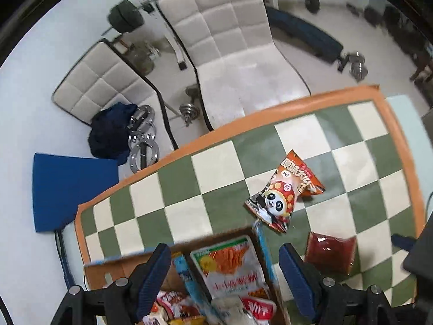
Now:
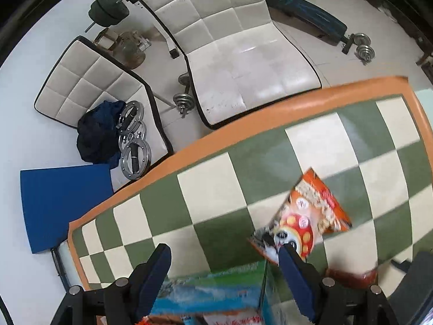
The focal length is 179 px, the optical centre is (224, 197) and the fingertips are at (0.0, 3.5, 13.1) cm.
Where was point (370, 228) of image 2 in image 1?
[344, 200]
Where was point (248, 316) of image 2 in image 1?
[244, 274]
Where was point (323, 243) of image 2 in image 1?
[305, 210]
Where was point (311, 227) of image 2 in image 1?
[293, 190]
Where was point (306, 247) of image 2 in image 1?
[290, 204]
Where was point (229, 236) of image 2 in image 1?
[230, 201]
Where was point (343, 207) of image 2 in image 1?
[319, 179]
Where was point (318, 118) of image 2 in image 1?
[300, 117]
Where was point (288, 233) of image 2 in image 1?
[276, 195]
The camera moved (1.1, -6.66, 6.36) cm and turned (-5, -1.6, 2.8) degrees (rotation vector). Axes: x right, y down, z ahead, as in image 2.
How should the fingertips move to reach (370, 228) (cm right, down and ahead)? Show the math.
Same point in image 1: (344, 200)
Lens distortion: too large to triangulate
Depth ≈ 17.5 cm
Right of the camera ≈ 19.1 cm
Down from the camera ≈ 4.1 cm
Offset = (right, down, depth) − fingertips = (19.1, 4.1, 17.5) − (0.0, 3.5, 13.1) = (19.1, 0.6, 4.4) cm
Between the fingers? no
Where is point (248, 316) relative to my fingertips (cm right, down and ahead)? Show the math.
Same point in image 1: (244, 274)
Lens distortion: too large to triangulate
Depth ≈ 20.4 cm
Right of the camera ≈ 3.3 cm
Down from the camera ≈ 16.1 cm
Offset = (right, down, depth) − fingertips = (3.3, 16.1, 20.4) − (0.0, 3.5, 13.1) = (3.3, 12.6, 7.3) cm
Between the fingers? no
